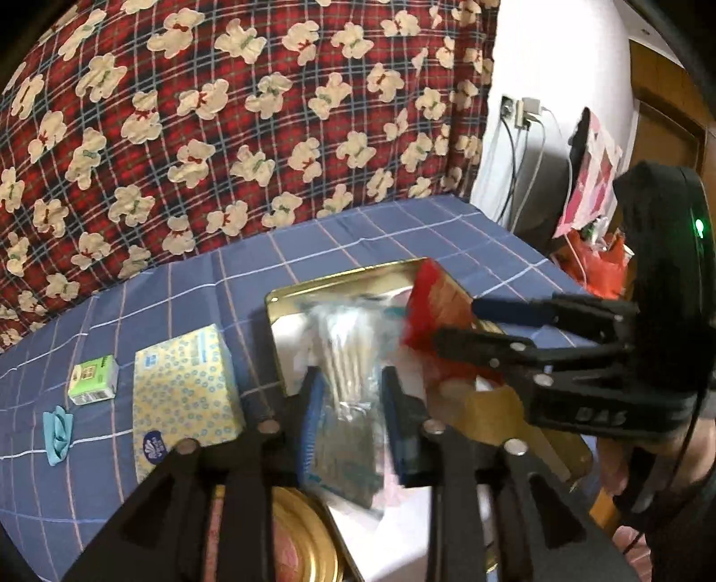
1. is the gold tin near (344,279) further away than 10 cm from cam
Yes or no?
yes
2. How far into the scene is the blue checked tablecloth near (188,286), counting from the camera in cm?
34.0 cm
3. Can you tell how far the yellow tissue box near (183,389) is from the camera in cm?
17.3 cm
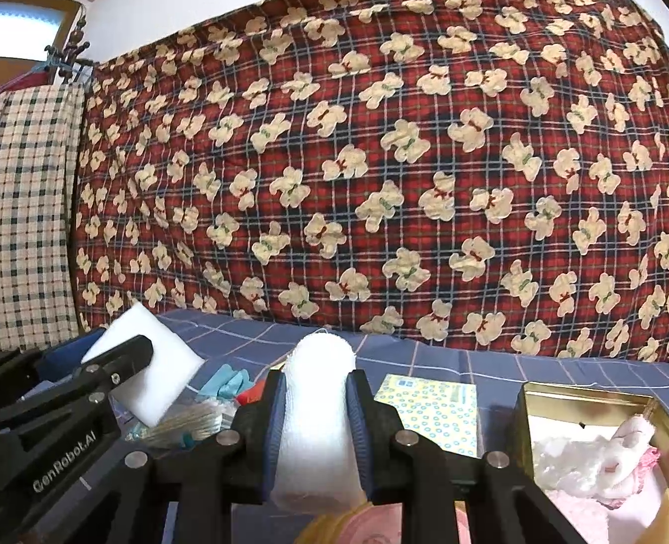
4. is the white gauze roll near (318,421) further away than 4.8 cm from cam
Yes or no?
yes
5. How far into the scene is pixel (265,135), counting from the camera in cm?
50.6 cm
6. Can you tell how far the gold tin box near (521,430) is from the camera in cm?
19.4 cm
